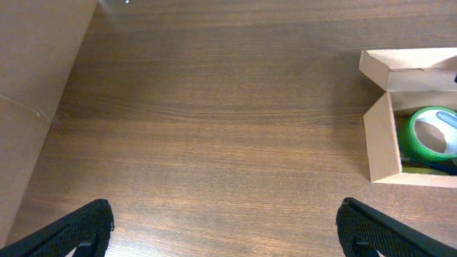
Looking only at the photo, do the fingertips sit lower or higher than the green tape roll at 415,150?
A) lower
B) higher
A)

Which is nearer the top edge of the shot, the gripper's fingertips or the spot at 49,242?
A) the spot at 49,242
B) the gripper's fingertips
B)

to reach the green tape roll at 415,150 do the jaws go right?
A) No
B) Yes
B)

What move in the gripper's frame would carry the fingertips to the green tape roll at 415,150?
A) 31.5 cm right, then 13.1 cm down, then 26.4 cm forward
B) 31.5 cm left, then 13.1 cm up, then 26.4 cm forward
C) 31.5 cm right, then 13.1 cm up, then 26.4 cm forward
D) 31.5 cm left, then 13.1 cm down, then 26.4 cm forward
A)

